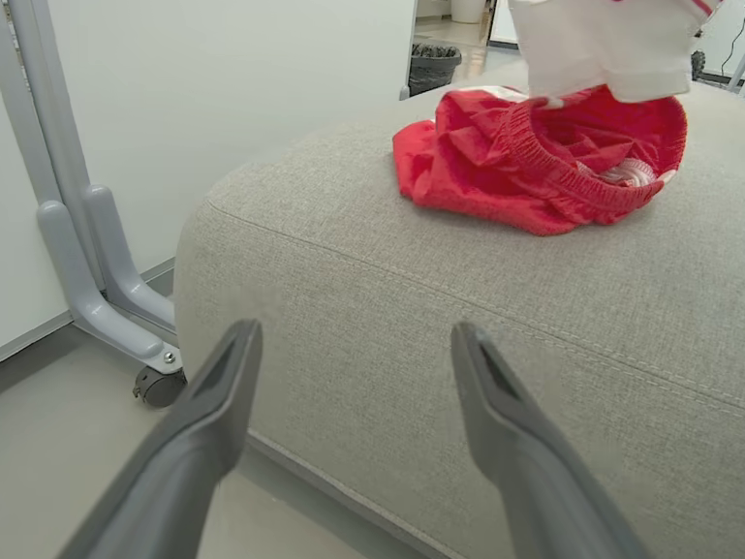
Question: Nearer to camera: the crumpled red garment at (527, 161), or the grey wheeled frame leg at (68, 262)?
Answer: The crumpled red garment

Question: how far away is the seat at (595, 345) from the camera in this shot
Answer: 27.6 cm

Question: How wide is the crumpled red garment at (527, 161) from the gripper's point of view?
Answer: 9.1 cm

Question: How long is the crumpled red garment at (527, 161), measured along its longest visible side?
Answer: 21.4 cm

